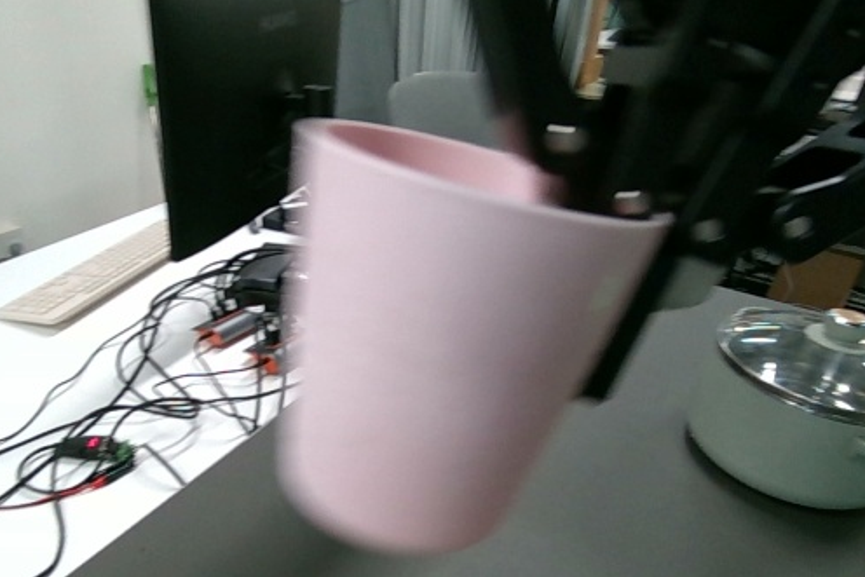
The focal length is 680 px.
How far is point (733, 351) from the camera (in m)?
0.762
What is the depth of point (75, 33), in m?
2.232
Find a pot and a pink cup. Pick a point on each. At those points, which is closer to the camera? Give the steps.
Pot: pixel (808, 408), depth ≈ 68.6 cm
Pink cup: pixel (459, 304), depth ≈ 14.4 cm
Comparison: 14.4 < 68.6
Closer to the camera: pink cup
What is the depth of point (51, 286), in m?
1.118
